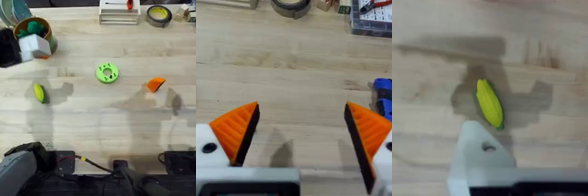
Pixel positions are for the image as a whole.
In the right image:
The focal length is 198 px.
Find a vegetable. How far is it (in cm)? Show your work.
Location: (489, 102)
Edge pixels: (479, 78), (500, 130)
Span in the image = sqrt((500 - 479)^2 + (130 - 78)^2) = 56 px
True span ≈ 9.8 cm
Depth = focal length * true span / span in the image = 198 * 9.8 / 56 = 34.6 cm
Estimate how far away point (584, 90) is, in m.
0.411
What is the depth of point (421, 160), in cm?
34.8
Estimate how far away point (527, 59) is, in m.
0.366
